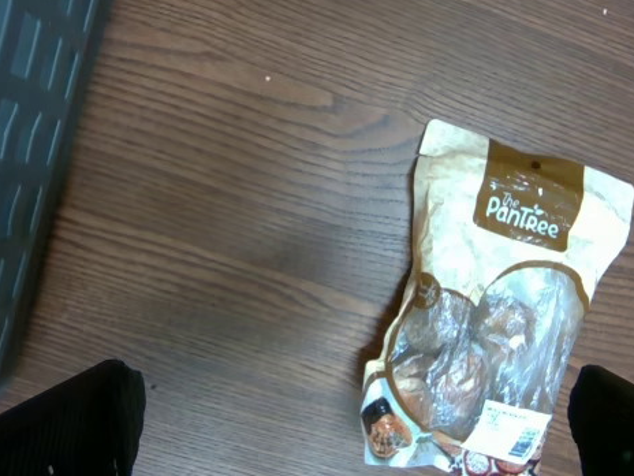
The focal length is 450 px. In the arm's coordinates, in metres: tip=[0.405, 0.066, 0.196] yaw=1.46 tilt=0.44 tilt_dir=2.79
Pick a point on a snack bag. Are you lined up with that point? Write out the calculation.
Snack bag: at (524, 215)
Going straight down, the gripper lands at: (309, 271)
Error right in the image ≈ 0.137 m
Error up in the image ≈ 0.039 m
Image right, in the arm's axes = (cos(yaw), sin(yaw)) = (cos(1.46), sin(1.46)) = (0.111, 0.994)
Image up, in the arm's axes = (-sin(yaw), cos(yaw)) = (-0.994, 0.111)
Move = error right · image right + error up · image up = 0.137 · (0.111, 0.994) + 0.039 · (-0.994, 0.111) = (-0.024, 0.141) m
New position = tip + move = (0.405, 0.066) + (-0.024, 0.141) = (0.381, 0.207) m
Length of the move = √((-0.024)² + 0.141²) = 0.143 m
Lined up (within 0.02 m)? 0.143 ≥ 0.02, so no
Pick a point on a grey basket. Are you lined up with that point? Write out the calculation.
Grey basket: at (4, 37)
Going straight down, the gripper lands at: (309, 271)
Error right in the image ≈ -0.125 m
Error up in the image ≈ 0.105 m
Image right, in the arm's axes = (cos(yaw), sin(yaw)) = (cos(1.46), sin(1.46)) = (0.111, 0.994)
Image up, in the arm's axes = (-sin(yaw), cos(yaw)) = (-0.994, 0.111)
Move = error right · image right + error up · image up = -0.125 · (0.111, 0.994) + 0.105 · (-0.994, 0.111) = (-0.118, -0.113) m
New position = tip + move = (0.405, 0.066) + (-0.118, -0.113) = (0.287, -0.047) m
Length of the move = √((-0.118)² + (-0.113)²) = 0.163 m
Lined up (within 0.02 m)? 0.163 ≥ 0.02, so no
